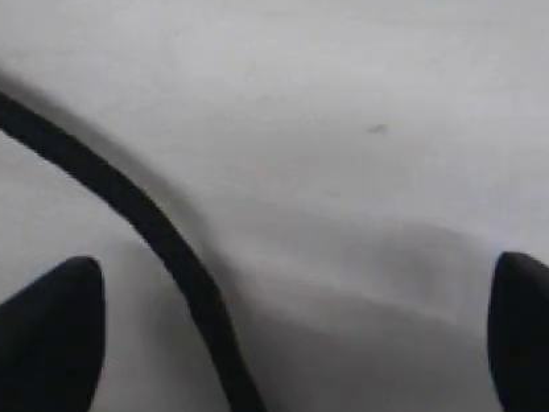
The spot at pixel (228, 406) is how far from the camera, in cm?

15.4 centimeters

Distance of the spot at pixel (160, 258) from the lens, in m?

0.150 meters

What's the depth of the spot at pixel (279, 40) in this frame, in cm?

14.6 centimeters

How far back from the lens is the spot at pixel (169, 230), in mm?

148 millimeters

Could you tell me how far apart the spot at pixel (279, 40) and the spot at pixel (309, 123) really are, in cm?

2.0 centimeters

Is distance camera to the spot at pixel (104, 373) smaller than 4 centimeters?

Nope

